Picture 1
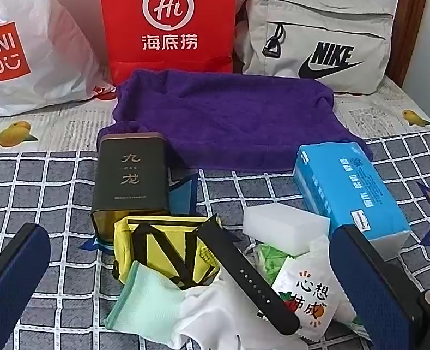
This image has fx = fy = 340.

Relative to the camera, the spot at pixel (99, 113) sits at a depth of 53.1 cm.
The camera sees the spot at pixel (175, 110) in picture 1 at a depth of 53.9 cm.
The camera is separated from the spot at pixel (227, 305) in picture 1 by 28.4 cm.
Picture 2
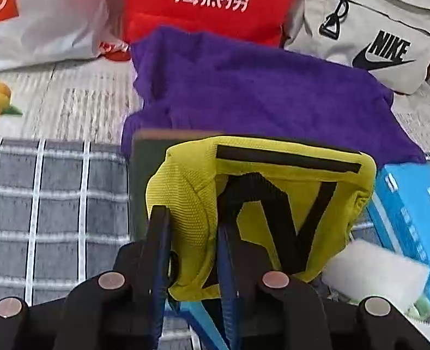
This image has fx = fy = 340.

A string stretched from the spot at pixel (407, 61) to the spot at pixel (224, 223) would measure 55.0 cm.
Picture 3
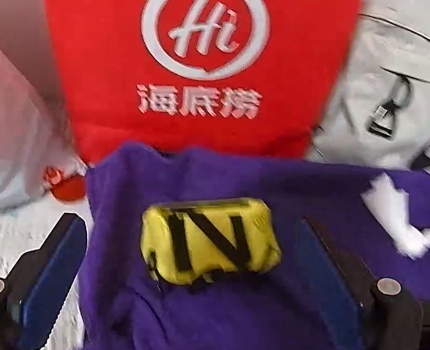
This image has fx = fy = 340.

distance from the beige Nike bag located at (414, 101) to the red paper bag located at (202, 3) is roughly 23.4 cm
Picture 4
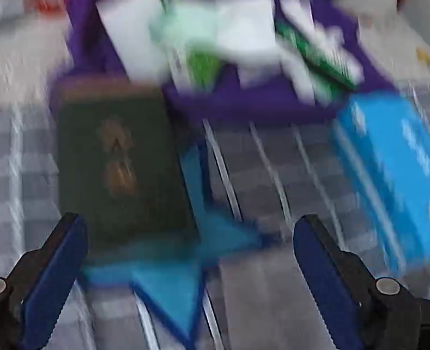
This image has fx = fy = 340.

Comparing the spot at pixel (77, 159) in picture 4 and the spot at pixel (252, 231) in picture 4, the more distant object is the spot at pixel (252, 231) in picture 4.
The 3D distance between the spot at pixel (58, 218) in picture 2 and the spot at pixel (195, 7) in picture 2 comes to 31.1 cm.
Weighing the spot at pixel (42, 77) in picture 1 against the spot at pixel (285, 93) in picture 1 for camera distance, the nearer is the spot at pixel (42, 77) in picture 1.
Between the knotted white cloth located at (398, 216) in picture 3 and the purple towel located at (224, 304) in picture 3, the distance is 19.0 cm.
